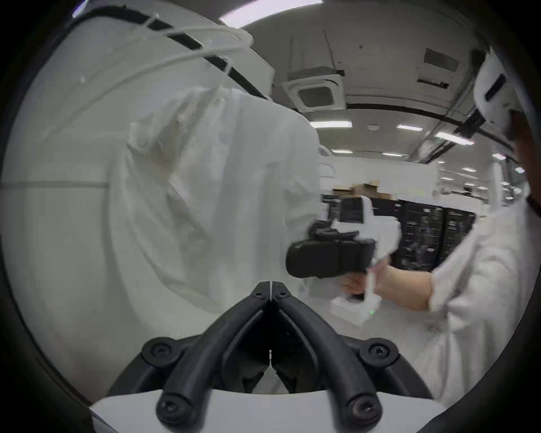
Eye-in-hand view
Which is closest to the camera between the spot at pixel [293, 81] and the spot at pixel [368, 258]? That's the spot at pixel [368, 258].
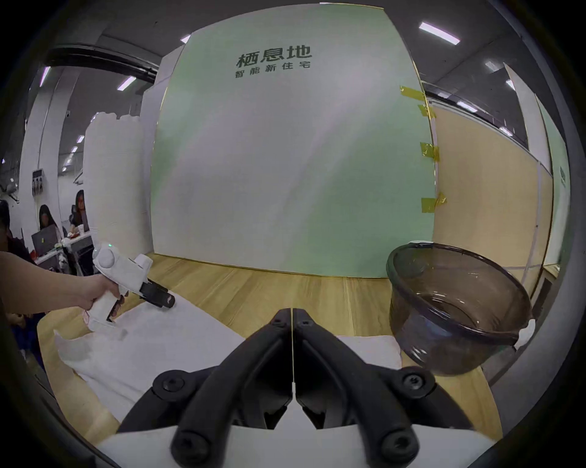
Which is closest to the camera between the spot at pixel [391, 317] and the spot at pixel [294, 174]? That's the spot at pixel [391, 317].
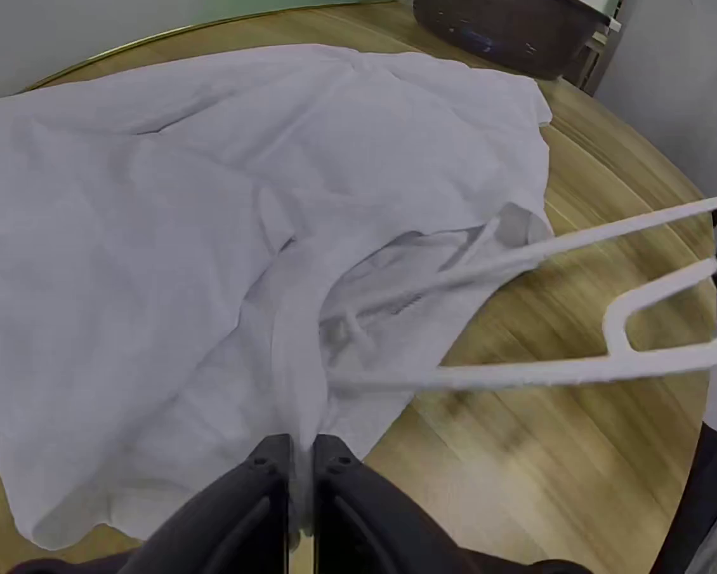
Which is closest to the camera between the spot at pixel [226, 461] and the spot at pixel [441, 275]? That's the spot at pixel [226, 461].
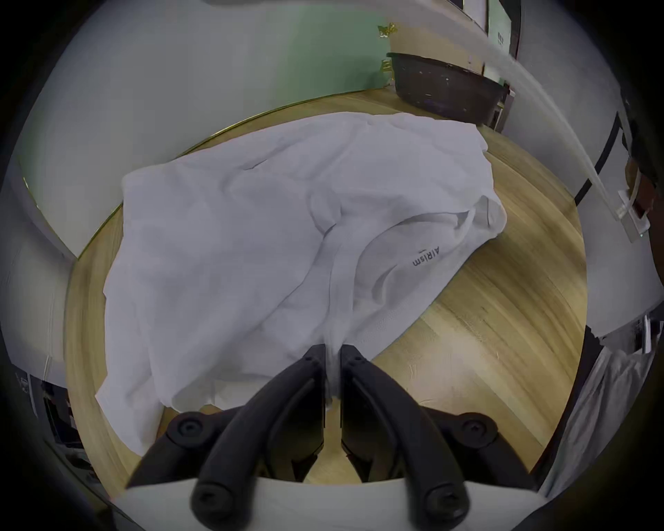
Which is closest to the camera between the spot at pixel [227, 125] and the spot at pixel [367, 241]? That's the spot at pixel [367, 241].
